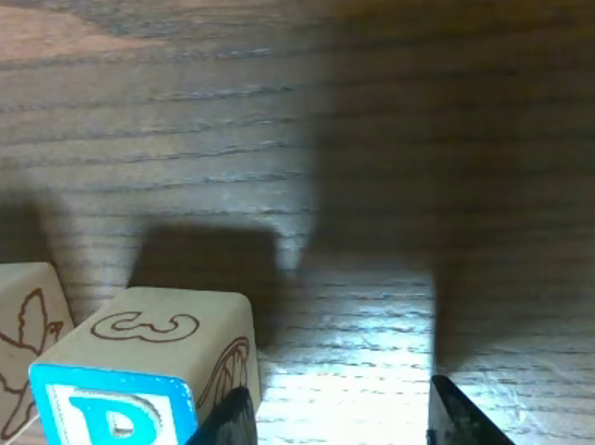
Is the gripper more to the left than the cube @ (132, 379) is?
No.
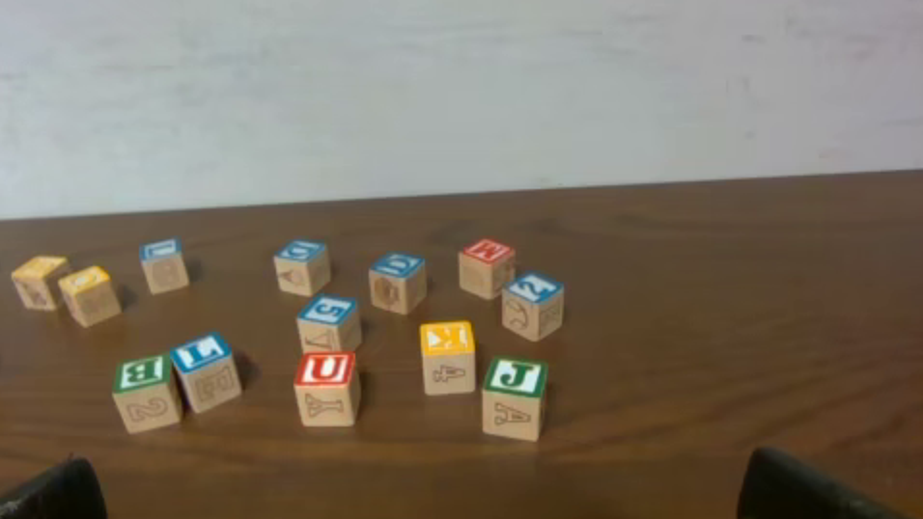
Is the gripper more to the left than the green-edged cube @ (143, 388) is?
No.
